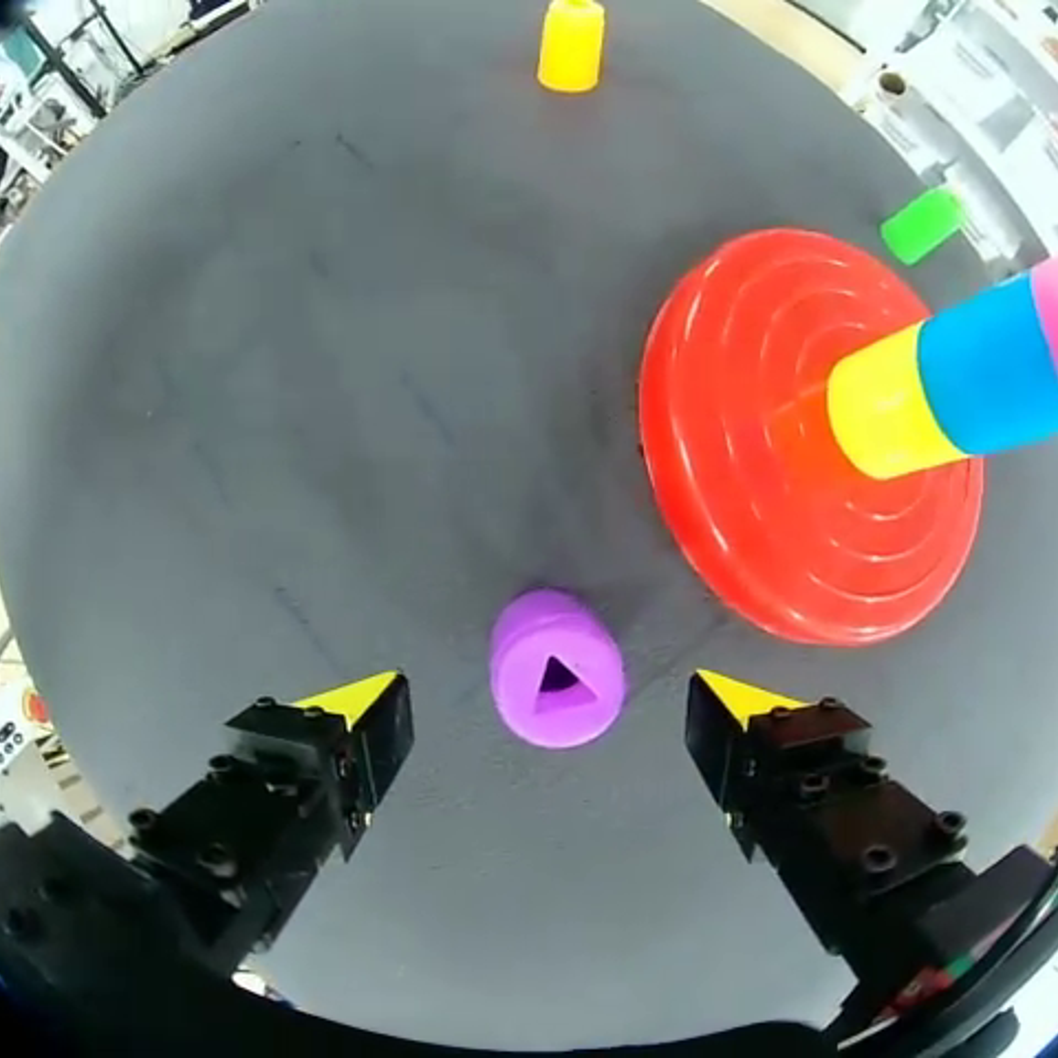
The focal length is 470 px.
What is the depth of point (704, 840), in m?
0.151
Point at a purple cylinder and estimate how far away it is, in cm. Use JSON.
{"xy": [554, 666], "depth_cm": 10.3}
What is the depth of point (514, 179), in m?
0.163
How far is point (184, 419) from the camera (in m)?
0.142
